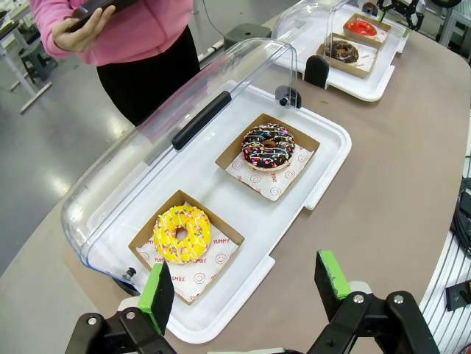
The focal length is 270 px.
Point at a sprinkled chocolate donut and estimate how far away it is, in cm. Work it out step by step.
Location: (268, 144)
Endpoints: (242, 146), (294, 146)
Size in the image = 294 - 242 = 52 px
Physical size ~ 9.1 cm
Depth = focal length * physical size / size in the image = 270 * 9.1 / 52 = 47.2 cm
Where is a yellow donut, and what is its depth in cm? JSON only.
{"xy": [188, 217], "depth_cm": 40.8}
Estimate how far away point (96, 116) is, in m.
2.00
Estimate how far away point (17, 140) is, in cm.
204.4
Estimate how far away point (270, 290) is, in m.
0.38
